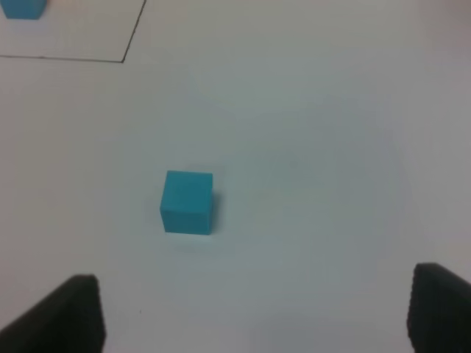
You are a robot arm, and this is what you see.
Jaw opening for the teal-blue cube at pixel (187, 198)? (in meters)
0.042
